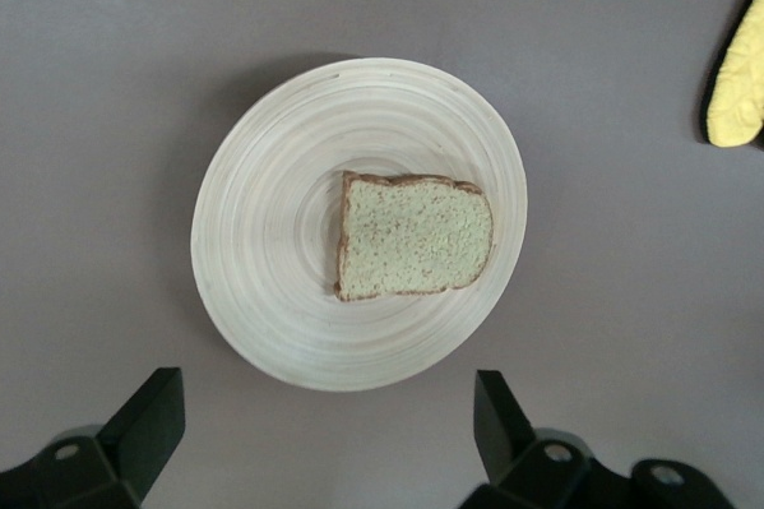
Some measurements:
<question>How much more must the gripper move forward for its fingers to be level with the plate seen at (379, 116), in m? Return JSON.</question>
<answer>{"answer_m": 0.27}</answer>
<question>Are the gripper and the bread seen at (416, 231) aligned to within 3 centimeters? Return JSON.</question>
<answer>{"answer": false}</answer>
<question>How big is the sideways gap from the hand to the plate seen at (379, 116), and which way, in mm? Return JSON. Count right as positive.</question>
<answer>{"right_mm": 26}</answer>
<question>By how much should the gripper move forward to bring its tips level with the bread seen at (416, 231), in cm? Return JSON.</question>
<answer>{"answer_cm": 29}</answer>
